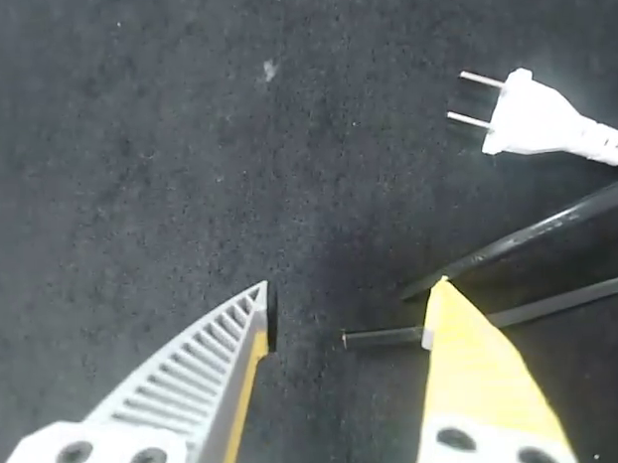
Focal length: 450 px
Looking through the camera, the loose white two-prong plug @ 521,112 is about thirteen centimetres away.
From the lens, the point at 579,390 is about fourteen centimetres away.
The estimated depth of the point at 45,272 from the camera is sixteen centimetres.
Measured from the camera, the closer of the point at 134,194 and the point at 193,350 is the point at 193,350.
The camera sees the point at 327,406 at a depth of fifteen centimetres.
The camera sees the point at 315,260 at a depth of fifteen centimetres.
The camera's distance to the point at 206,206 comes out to fifteen centimetres.
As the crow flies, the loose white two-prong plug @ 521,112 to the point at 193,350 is eleven centimetres.
